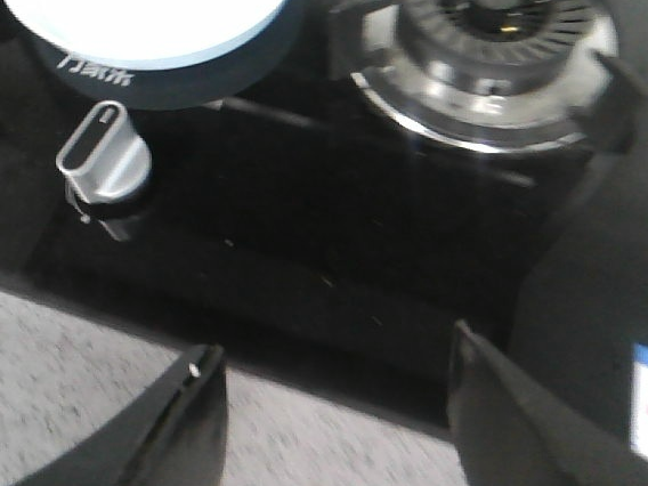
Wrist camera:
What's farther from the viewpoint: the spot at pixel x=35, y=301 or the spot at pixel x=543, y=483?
The spot at pixel x=35, y=301

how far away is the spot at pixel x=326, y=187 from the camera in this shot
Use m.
0.302 metres

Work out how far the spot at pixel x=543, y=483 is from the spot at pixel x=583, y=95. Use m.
0.299 metres

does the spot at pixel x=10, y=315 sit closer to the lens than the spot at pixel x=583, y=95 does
Yes

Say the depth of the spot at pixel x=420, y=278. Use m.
0.282 metres

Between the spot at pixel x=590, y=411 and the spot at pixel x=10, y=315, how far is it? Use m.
0.275 metres

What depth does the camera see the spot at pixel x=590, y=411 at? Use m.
0.257 metres

